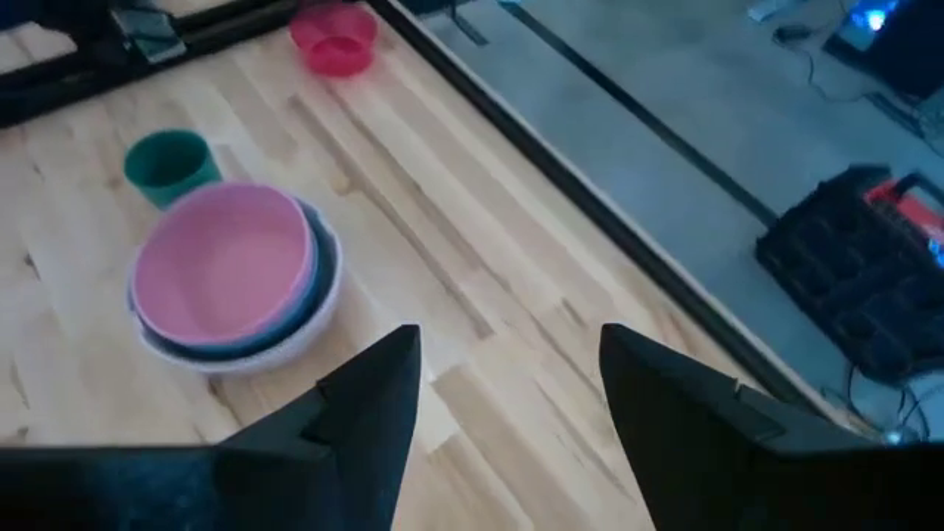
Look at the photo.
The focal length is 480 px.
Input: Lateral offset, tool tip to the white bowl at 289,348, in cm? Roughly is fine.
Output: left by 16 centimetres
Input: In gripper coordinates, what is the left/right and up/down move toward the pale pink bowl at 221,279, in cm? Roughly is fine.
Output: left by 25 centimetres and down by 12 centimetres
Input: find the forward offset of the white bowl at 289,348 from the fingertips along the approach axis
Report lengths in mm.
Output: around 258 millimetres
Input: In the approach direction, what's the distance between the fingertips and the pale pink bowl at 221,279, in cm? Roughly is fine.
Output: around 32 centimetres
